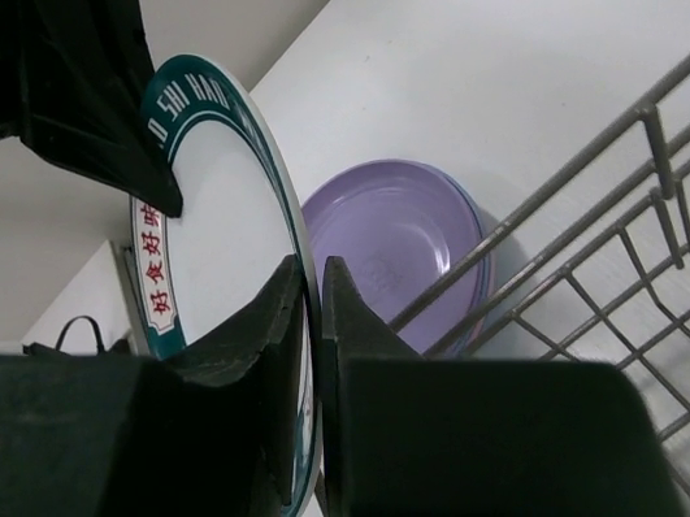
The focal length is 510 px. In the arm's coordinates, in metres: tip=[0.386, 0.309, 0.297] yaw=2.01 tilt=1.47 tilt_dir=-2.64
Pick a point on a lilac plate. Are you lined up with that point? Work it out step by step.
Lilac plate: pixel (393, 217)
Going straight down, the gripper lands at: (561, 417)
Gap right in the picture ≈ -0.094 m
Gap up in the picture ≈ 0.167 m
Picture right, in the arm's axes = (cos(yaw), sin(yaw)) = (cos(2.01), sin(2.01)) = (-0.425, 0.905)
Picture up, in the arm's axes = (-sin(yaw), cos(yaw)) = (-0.905, -0.425)
Move = gap right × picture right + gap up × picture up = -0.094 × (-0.425, 0.905) + 0.167 × (-0.905, -0.425) = (-0.111, -0.156) m
Target = tip + move = (0.386, 0.309) + (-0.111, -0.156) = (0.275, 0.153) m
Length of the move = √((-0.111)² + (-0.156)²) = 0.191 m
Lined up (within 0.02 m)? 0.191 ≥ 0.02, so no
